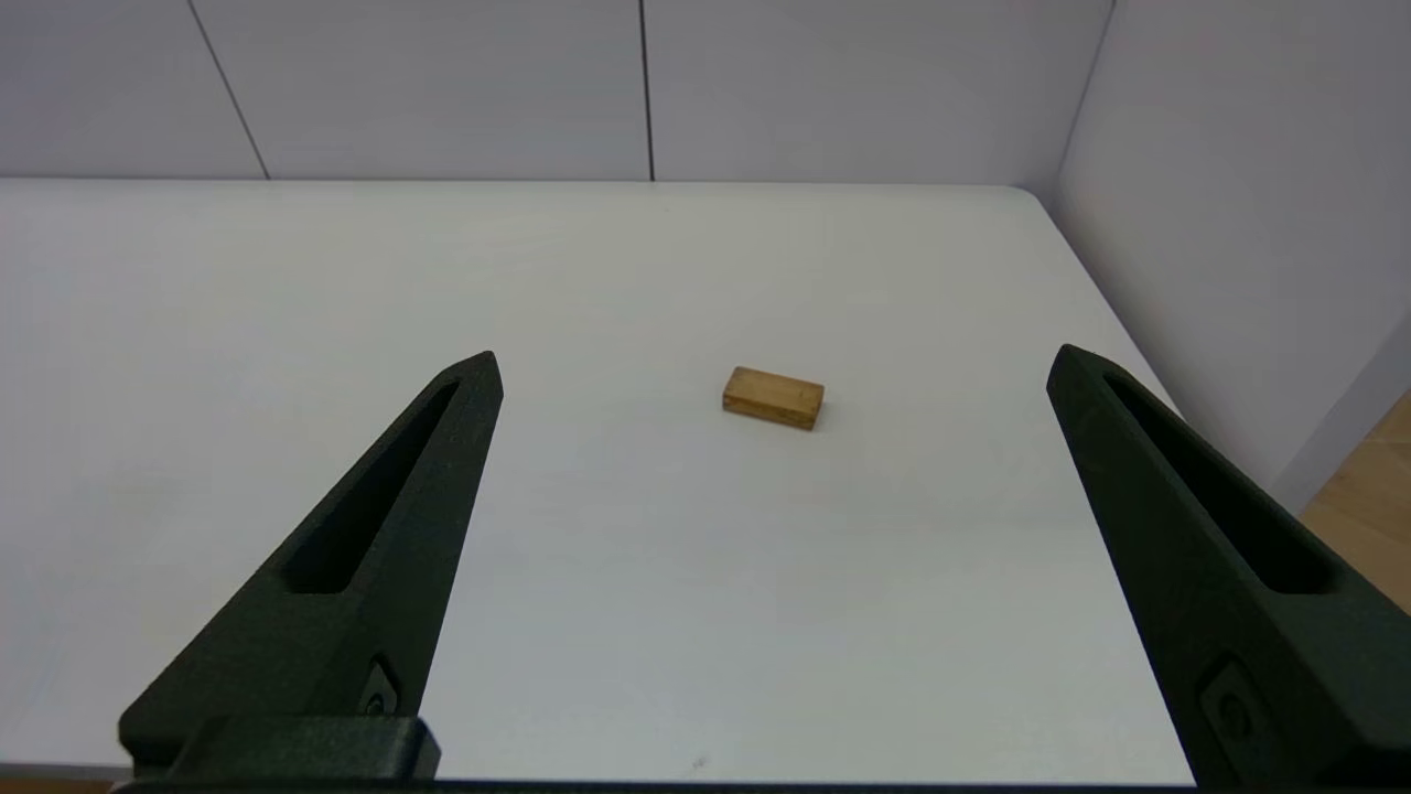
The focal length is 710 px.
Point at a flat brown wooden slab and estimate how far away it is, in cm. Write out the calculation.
Pixel: (772, 397)
Opposite edges: (725, 387), (820, 409)
Span in pixels = √((820 - 725)² + (409 - 387)²) = 98 px
True span ≈ 6.0 cm
Distance from the camera = focal length · true span / span in pixels = 710 · 6.0 / 98 = 43.5 cm
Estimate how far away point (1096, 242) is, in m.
0.613
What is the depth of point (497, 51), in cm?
62.2
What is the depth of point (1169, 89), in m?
0.514
